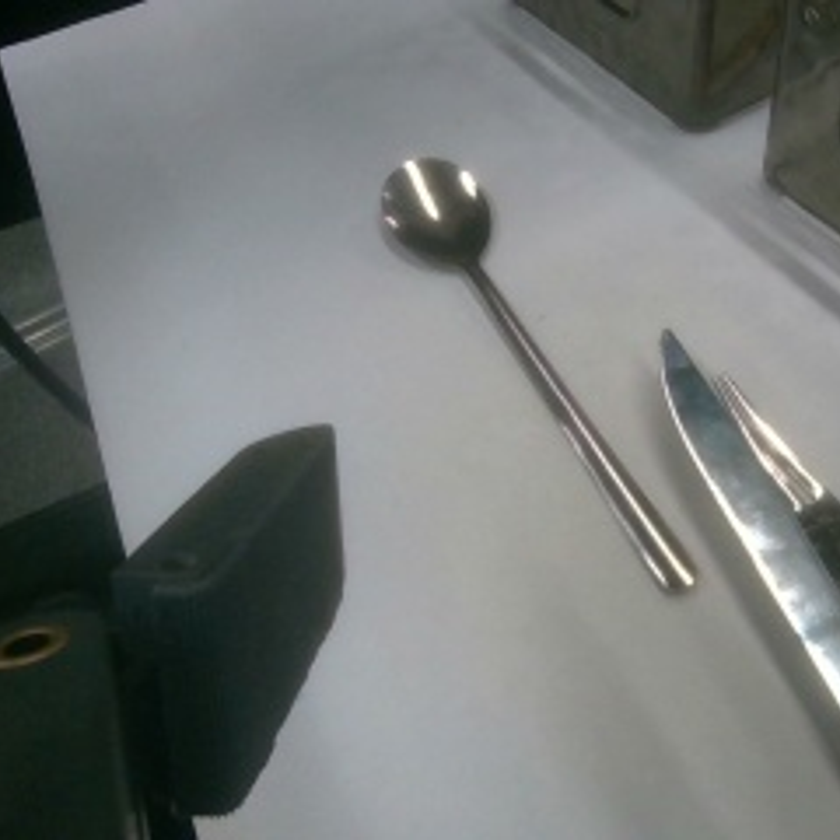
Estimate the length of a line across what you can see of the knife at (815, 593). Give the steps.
Actual span ≈ 1.4 cm
Edges: (785, 613), (835, 581)
Span in pixels = √((835 - 785)² + (613 - 581)²) = 59 px
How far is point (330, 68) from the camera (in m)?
0.348
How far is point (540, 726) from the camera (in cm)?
17.3
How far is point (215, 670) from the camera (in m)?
0.064
